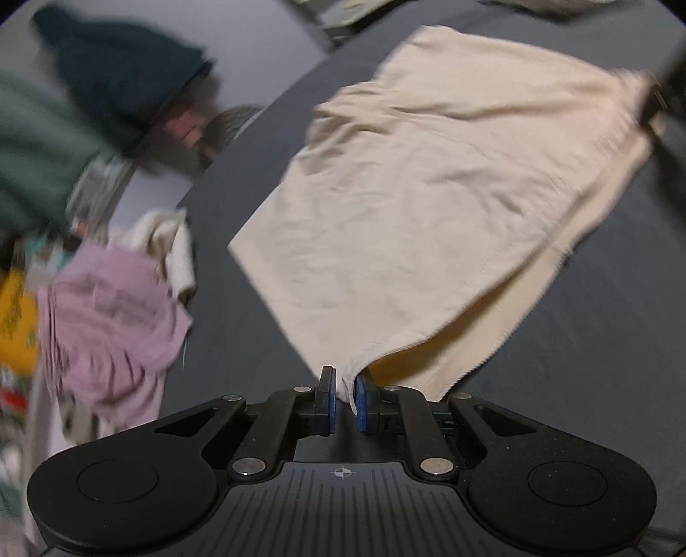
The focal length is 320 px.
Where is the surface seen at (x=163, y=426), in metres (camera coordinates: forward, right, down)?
(0.075, -0.050, 0.034)

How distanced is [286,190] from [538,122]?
0.259 metres

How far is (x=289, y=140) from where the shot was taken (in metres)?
0.405

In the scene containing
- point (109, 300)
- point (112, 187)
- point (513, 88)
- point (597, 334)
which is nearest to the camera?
point (597, 334)

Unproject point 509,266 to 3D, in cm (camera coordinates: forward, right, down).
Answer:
(16.3, 9.3, -2.1)

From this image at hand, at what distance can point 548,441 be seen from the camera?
0.213ft

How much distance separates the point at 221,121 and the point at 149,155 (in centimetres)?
40.8

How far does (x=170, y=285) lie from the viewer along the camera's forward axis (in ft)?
1.216

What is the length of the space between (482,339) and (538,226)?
0.078 metres

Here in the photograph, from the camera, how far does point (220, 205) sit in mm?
436

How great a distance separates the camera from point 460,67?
0.271 meters

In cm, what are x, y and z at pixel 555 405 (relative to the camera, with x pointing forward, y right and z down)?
(12.5, 10.1, 4.9)

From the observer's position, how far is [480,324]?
0.162 metres

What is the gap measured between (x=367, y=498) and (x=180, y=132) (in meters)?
1.456

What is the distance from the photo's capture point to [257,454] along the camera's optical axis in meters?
0.066

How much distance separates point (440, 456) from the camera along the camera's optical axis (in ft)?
0.214

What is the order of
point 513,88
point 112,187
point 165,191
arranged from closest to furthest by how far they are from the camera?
point 513,88
point 112,187
point 165,191

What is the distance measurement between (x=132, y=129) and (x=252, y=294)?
1193 mm

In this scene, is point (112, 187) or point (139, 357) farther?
point (112, 187)

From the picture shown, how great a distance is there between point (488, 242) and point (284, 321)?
0.529ft

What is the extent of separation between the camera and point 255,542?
0.042 meters

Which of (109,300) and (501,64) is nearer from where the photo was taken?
(501,64)

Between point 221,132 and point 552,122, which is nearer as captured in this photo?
point 552,122
